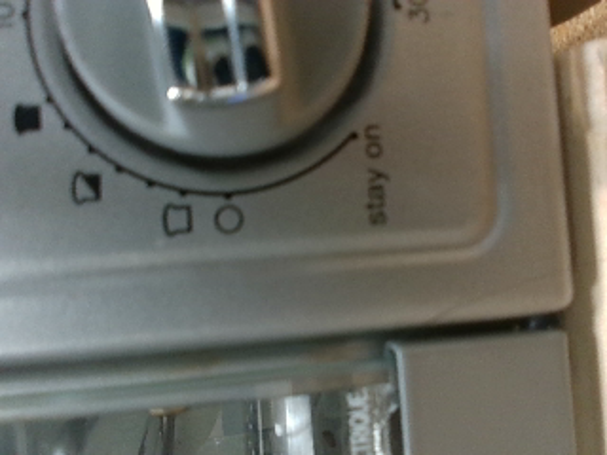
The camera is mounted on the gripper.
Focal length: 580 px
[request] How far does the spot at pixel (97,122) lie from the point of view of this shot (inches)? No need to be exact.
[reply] 3
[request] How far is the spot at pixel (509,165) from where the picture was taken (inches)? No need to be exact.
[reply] 3
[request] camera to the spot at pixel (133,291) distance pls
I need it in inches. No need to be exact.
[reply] 3
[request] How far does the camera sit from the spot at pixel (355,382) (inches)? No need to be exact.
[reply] 3
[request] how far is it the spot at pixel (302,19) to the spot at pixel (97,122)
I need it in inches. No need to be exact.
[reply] 1
